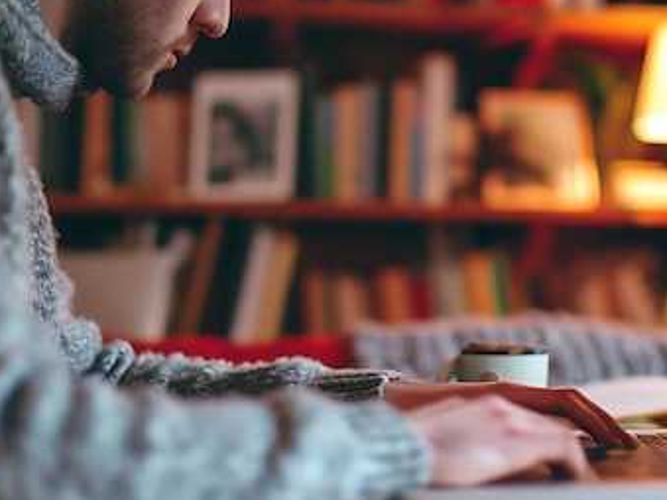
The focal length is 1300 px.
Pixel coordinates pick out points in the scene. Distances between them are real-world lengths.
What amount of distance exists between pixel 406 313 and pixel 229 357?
1.20 metres

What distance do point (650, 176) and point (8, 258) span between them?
2.57 meters

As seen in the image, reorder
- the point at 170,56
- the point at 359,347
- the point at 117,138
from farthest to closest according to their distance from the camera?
the point at 117,138 → the point at 359,347 → the point at 170,56

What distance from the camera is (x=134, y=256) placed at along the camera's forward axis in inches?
110

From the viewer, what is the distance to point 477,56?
326cm

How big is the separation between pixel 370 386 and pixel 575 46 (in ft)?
7.83

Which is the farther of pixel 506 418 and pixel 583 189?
pixel 583 189

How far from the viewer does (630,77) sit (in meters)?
3.33

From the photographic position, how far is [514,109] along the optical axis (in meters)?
3.08

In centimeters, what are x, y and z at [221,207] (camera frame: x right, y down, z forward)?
(-25, -9, 289)

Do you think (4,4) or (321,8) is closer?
(4,4)

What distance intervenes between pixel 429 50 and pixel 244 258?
29.9 inches

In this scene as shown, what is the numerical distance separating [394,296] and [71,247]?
2.53ft

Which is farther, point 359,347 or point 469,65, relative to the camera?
point 469,65

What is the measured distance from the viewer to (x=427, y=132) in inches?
117

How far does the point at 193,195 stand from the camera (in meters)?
2.93

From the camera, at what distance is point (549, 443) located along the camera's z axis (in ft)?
2.61

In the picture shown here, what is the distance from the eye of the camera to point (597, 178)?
3172 mm

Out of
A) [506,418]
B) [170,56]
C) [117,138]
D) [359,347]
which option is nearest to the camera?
[506,418]

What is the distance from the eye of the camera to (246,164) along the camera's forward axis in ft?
9.67

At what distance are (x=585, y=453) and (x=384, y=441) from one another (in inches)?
9.8

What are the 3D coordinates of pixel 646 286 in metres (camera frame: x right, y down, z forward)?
(0.78, 0.09, 3.21)

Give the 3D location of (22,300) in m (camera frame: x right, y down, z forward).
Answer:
(-0.18, 0.03, 0.77)
